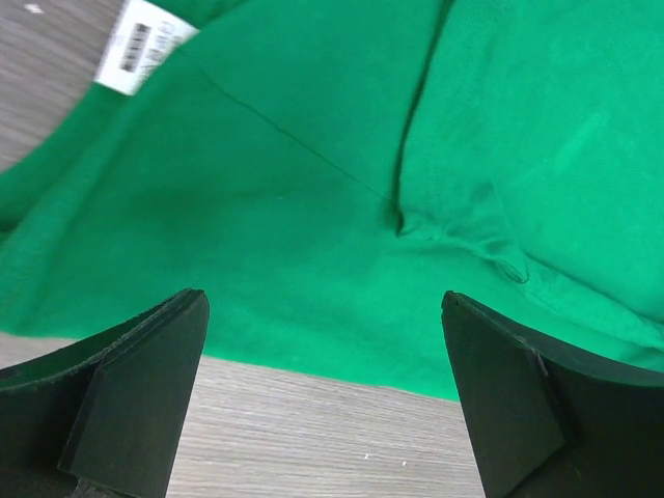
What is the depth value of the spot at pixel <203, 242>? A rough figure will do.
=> 16cm
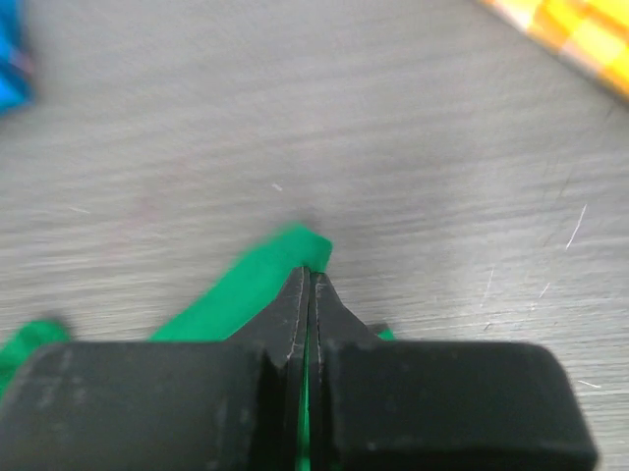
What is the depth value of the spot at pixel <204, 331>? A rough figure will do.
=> 26cm
